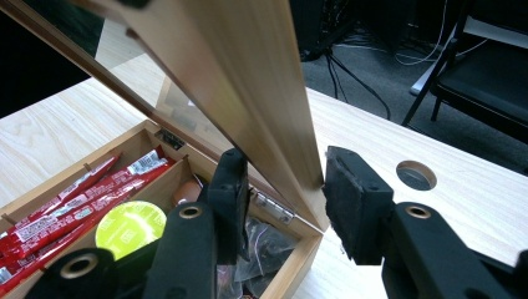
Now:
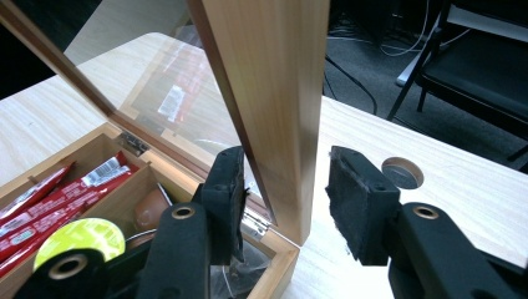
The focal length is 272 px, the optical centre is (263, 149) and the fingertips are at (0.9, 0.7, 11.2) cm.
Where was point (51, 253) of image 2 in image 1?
[108, 228]
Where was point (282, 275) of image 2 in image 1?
[304, 261]
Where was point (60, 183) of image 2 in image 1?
[109, 171]
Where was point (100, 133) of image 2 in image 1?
[142, 128]
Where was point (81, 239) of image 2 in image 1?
[131, 218]
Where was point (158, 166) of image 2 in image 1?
[195, 159]
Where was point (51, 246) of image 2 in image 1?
[108, 222]
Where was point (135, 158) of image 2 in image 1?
[172, 152]
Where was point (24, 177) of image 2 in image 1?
[80, 164]
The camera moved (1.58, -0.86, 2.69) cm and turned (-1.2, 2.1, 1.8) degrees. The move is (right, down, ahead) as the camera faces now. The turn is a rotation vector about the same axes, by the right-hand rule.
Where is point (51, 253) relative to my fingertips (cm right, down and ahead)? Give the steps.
Match in image 1: (108, 228)
Lens distortion: small
Corrected for the turn = (108, 228) rotated by (1.2, -2.1, -1.8) degrees = (98, 229)
Shift in x = 98 − 51 = 47 px
Pixels from centre = 98 − 263 = -165 px
Depth = (focal length × move right − pixels from centre × move ahead) / shift = (272 × 1.58 − (-165) × 2.69) / 47 = (429.76 − (-443.85)) / 47 = 873.61 / 47 = 18.6 cm
Right of the camera ≈ -14.7 cm
Down from the camera ≈ 7.2 cm
Offset = (right, down, depth) − fingertips = (-14.7, 7.2, 18.6) − (0.9, 0.7, 11.2) = (-15.6, 6.5, 7.4) cm
Between the fingers? no
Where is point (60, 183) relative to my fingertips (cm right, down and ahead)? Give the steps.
Match in image 1: (109, 171)
Lens distortion: small
Corrected for the turn = (109, 171) rotated by (1.2, -2.1, -1.8) degrees = (97, 171)
Shift in x = 97 − 60 = 37 px
Pixels from centre = 97 − 263 = -166 px
Depth = (focal length × move right − pixels from centre × move ahead) / shift = (272 × 1.58 − (-166) × 2.69) / 37 = (429.76 − (-446.54)) / 37 = 876.3 / 37 = 23.7 cm
Right of the camera ≈ -17.9 cm
Down from the camera ≈ 3.1 cm
Offset = (right, down, depth) − fingertips = (-17.9, 3.1, 23.7) − (0.9, 0.7, 11.2) = (-18.8, 2.4, 12.5) cm
Between the fingers? no
